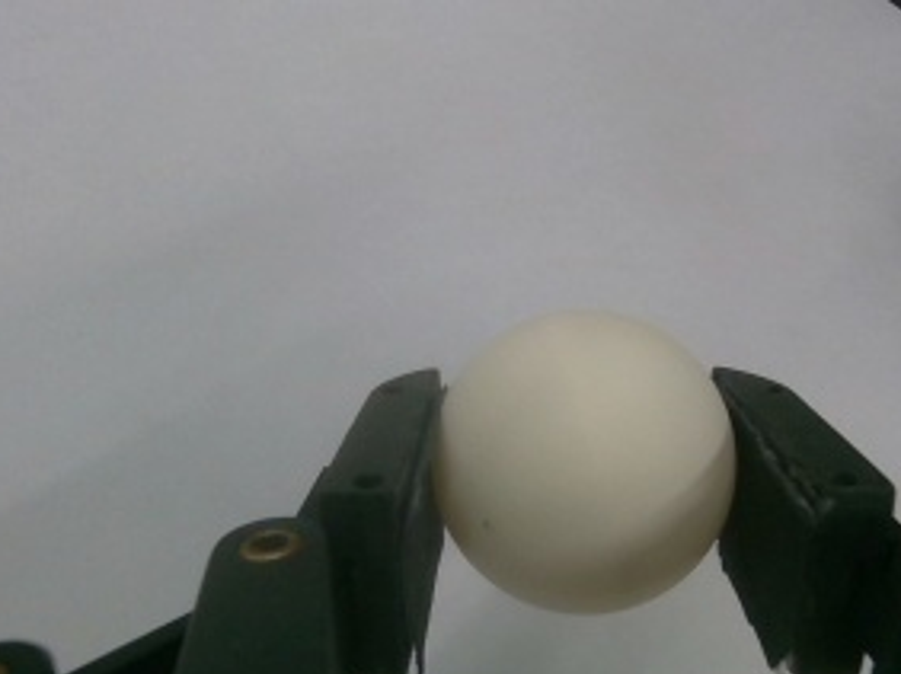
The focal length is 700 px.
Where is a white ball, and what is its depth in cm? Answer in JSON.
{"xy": [586, 436], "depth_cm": 7.2}
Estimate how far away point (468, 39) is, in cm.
29.6
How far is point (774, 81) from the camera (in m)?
0.344
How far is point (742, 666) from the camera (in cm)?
18.5
